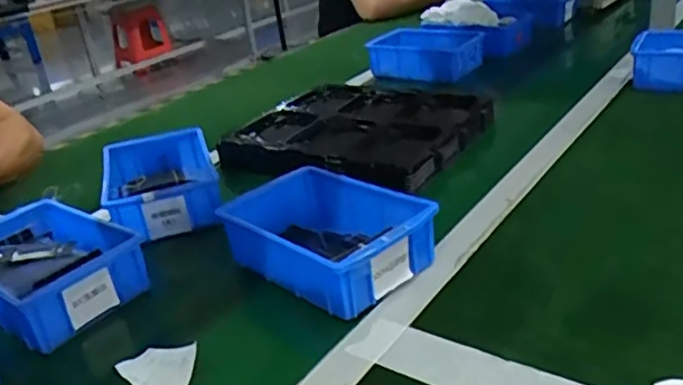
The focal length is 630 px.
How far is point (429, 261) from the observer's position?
1.998 ft

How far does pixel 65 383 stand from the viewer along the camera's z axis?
1.916 feet

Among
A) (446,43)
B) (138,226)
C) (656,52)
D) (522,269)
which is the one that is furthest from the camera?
(446,43)

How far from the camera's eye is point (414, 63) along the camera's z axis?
1.191 meters

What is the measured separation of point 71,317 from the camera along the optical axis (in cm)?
58.5

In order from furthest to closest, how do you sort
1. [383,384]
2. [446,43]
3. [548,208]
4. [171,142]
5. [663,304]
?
[446,43] → [171,142] → [548,208] → [663,304] → [383,384]

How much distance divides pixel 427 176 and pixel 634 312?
0.331 meters

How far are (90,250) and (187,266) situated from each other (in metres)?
0.109

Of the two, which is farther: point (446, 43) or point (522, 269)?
point (446, 43)

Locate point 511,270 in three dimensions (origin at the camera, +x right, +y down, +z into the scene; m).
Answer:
(0.155, 0.071, 0.579)

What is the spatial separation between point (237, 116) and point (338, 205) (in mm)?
870

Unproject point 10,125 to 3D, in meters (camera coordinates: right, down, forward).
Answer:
(-0.535, -0.108, 1.022)

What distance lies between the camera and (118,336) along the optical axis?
2.040 feet

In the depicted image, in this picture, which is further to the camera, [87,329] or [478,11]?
[478,11]

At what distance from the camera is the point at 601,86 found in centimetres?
103.7

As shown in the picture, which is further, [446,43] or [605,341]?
[446,43]

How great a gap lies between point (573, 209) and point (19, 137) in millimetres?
851

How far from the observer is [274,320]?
68.2 centimetres

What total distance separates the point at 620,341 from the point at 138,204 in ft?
1.694

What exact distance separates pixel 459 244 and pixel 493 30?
0.770m

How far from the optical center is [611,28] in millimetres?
1757

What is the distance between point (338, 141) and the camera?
92.2cm

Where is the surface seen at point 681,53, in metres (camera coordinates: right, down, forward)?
(0.565, -0.232, 1.051)
